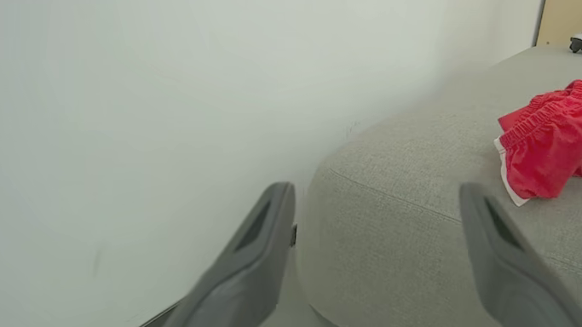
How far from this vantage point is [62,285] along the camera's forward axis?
0.654 meters

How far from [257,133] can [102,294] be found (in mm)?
344

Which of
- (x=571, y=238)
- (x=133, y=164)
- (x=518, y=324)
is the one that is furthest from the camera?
(x=133, y=164)

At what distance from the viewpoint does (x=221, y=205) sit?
80.5 centimetres

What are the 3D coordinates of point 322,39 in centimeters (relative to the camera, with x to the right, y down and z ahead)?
(6.2, -24.8, 83.7)

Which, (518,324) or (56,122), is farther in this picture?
(56,122)

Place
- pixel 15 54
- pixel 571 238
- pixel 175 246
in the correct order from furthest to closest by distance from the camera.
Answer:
pixel 175 246 > pixel 15 54 > pixel 571 238

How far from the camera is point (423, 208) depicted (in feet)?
1.556

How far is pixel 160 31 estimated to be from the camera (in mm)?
623

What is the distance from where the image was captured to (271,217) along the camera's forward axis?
0.316ft

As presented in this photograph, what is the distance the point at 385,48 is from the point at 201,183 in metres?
0.542

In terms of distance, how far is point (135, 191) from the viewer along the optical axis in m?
0.682

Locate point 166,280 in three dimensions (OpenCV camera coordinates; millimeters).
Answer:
(-202, 196, 777)

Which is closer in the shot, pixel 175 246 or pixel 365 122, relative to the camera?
pixel 175 246

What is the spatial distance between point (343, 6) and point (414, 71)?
14.49 inches

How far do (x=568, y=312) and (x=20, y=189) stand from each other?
63.4 cm

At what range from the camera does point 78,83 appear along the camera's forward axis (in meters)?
0.581

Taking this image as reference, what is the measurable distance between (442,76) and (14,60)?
1.074 m

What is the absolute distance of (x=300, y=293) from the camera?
84.3 cm

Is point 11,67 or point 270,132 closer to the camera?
point 11,67

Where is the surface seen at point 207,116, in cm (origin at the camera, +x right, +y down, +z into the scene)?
(-13.1, -7.7, 72.0)

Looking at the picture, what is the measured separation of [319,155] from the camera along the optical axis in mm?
948

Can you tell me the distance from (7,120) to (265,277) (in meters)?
0.556
